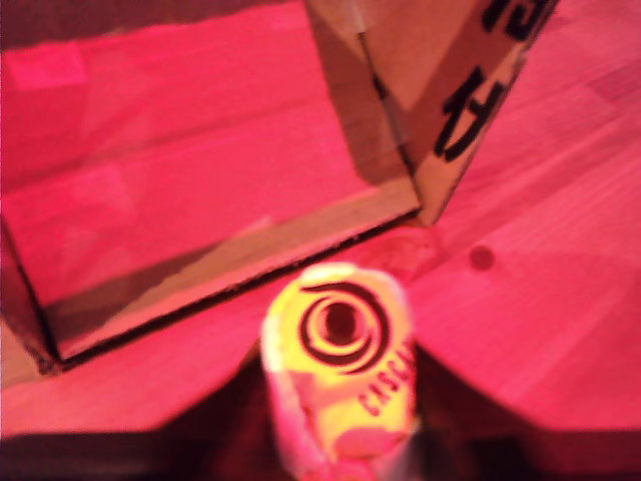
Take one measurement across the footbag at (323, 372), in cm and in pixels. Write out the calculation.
Actual size ≈ 3.2 cm
Endpoints: (266, 376), (415, 368)
Size in the image = √((415 − 266)² + (376 − 368)²) = 149 px
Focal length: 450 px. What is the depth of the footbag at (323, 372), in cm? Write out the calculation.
Depth = focal length × actual size / size in the image = 450 × 3.2 / 149 = 9.7 cm
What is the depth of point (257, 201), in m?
0.154
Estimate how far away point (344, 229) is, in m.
0.163
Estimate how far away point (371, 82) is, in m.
0.171
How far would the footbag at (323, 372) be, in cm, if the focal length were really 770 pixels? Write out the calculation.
Depth = focal length × actual size / size in the image = 770 × 3.2 / 149 = 16.5 cm
